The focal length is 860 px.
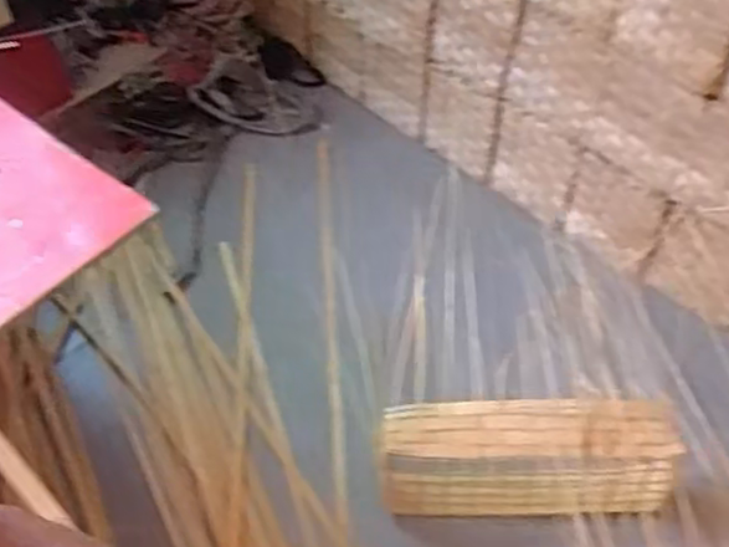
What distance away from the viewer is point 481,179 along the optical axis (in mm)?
1806

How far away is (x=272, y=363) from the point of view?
1.548 meters

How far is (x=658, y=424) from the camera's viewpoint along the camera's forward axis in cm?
123.9

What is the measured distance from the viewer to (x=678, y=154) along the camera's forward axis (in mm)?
1448

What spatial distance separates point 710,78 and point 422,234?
1.864 feet

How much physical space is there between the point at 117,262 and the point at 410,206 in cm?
58.4

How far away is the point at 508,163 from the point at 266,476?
793 mm

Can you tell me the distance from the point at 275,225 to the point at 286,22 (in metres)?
0.616

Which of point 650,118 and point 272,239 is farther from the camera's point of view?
point 272,239

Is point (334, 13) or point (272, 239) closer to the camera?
point (272, 239)

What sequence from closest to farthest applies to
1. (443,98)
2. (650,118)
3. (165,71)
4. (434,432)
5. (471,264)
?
(434,432) < (650,118) < (471,264) < (443,98) < (165,71)

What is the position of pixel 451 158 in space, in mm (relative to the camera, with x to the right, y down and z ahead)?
(186, -246, 1857)

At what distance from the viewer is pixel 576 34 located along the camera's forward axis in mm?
1471

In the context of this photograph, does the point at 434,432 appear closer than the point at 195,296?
Yes

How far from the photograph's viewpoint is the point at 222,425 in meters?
1.460

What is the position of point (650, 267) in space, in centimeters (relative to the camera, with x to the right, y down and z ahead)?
(51.5, -1.0, 158.4)

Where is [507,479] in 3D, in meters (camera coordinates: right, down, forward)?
(0.210, 0.303, 1.280)

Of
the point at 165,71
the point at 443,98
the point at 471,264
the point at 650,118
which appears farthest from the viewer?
the point at 165,71

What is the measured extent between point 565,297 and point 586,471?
391 mm

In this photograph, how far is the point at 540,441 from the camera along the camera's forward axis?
4.047 ft

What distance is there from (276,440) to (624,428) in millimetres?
557

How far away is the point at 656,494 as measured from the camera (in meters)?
1.302

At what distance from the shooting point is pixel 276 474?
1.399 m
